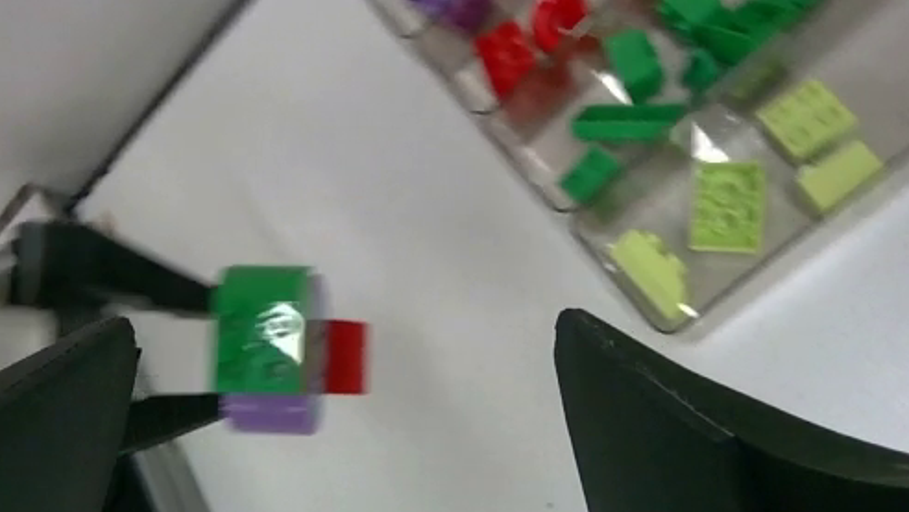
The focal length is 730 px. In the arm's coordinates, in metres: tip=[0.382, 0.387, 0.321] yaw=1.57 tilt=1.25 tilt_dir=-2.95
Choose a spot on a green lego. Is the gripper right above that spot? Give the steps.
Green lego: pixel (728, 187)
Going straight down, the gripper lands at: (638, 420)
Gap right in the image ≈ 0.065 m
Gap up in the image ≈ 0.112 m
Image right, in the arm's axes = (cos(yaw), sin(yaw)) = (cos(1.57), sin(1.57)) = (0.001, 1.000)
Image up, in the arm's axes = (-sin(yaw), cos(yaw)) = (-1.000, 0.001)
Move = gap right × image right + gap up × image up = 0.065 × (0.001, 1.000) + 0.112 × (-1.000, 0.001) = (-0.112, 0.065) m
Goal = tip + move = (0.382, 0.387) + (-0.112, 0.065) = (0.270, 0.452) m
Length of the move = √((-0.112)² + 0.065²) = 0.129 m
Lined up (within 0.02 m)? 0.129 ≥ 0.02, so no
